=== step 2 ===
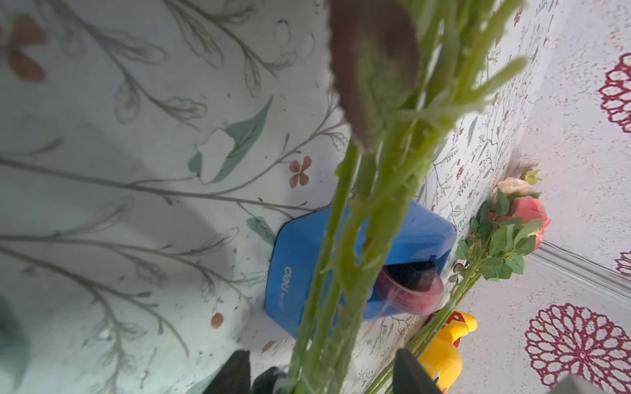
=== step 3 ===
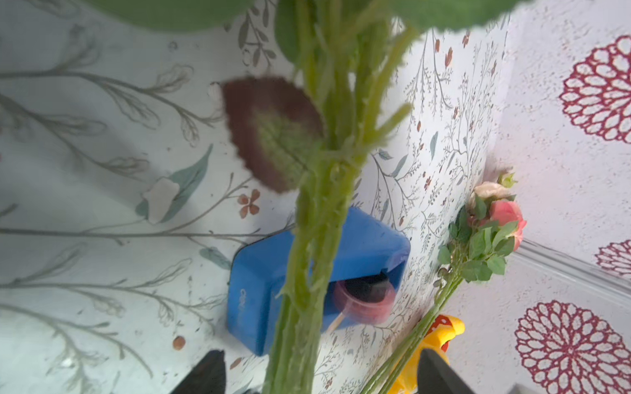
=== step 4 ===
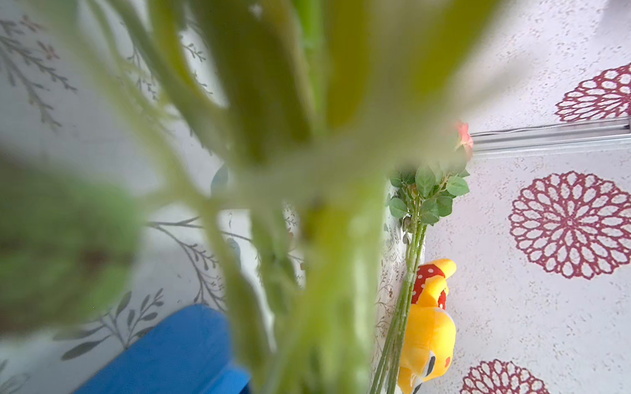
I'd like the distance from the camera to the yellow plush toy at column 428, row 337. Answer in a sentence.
The camera is 385 millimeters from the yellow plush toy at column 428, row 337.
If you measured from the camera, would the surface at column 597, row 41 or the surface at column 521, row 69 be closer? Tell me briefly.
Pretty sure it's the surface at column 597, row 41.
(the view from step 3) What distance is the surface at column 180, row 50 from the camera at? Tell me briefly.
About 90 millimeters.
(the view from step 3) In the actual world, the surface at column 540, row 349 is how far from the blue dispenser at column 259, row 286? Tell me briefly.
793 millimeters or so.
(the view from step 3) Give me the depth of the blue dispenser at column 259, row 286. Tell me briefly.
Its depth is about 128 millimeters.
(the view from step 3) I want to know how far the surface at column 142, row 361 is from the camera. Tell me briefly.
Its depth is about 114 millimeters.
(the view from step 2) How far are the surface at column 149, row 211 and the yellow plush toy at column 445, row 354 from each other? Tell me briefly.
Estimated: 506 millimeters.
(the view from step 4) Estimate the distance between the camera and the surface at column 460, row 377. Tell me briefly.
579 millimeters, roughly.
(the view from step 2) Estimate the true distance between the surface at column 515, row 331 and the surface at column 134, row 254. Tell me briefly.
That's roughly 836 millimeters.
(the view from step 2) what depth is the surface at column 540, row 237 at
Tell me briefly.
About 517 millimeters from the camera.
